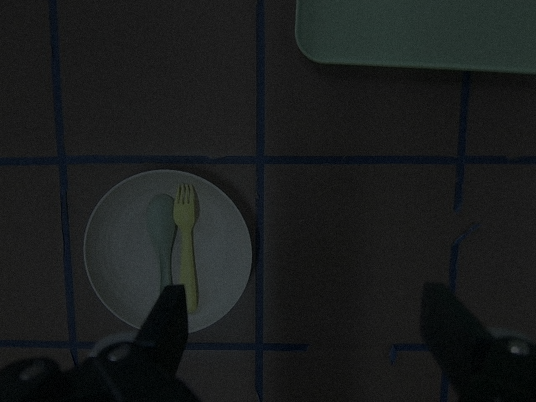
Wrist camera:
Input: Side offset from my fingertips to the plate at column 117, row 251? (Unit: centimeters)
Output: Left 21.0 cm
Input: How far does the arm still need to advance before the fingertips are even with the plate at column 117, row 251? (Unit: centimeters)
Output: 30.2 cm
